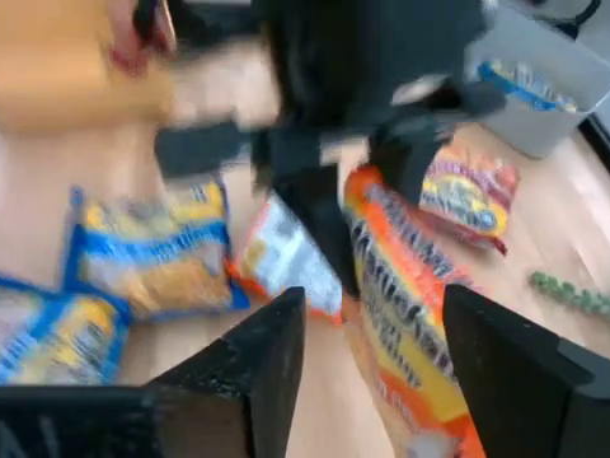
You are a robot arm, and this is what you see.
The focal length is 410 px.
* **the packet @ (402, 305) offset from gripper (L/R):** Right 0.6 in
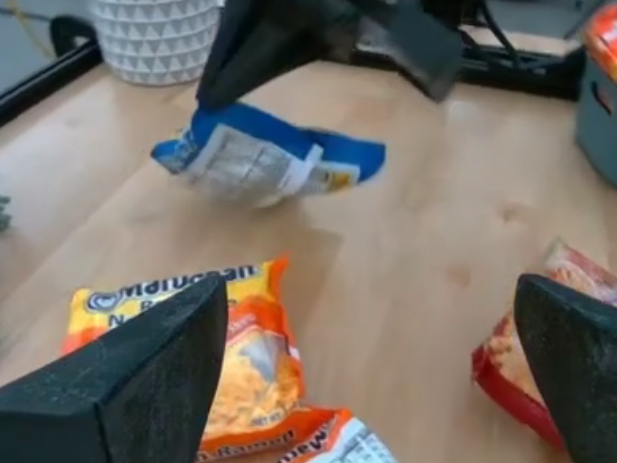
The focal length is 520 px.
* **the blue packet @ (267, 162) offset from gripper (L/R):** Left 1.8 in
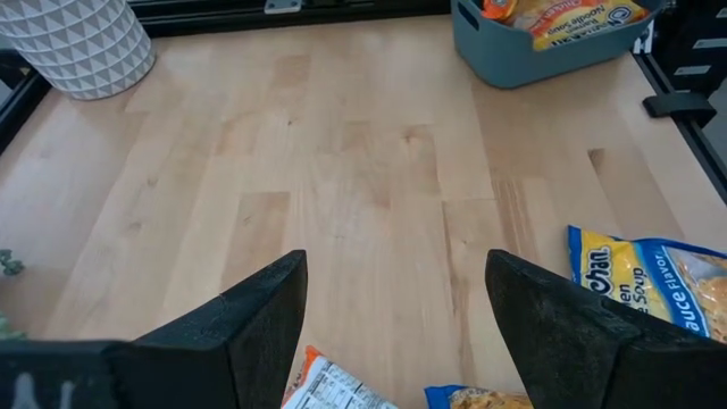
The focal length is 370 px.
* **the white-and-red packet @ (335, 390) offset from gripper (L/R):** Left 1.1 in
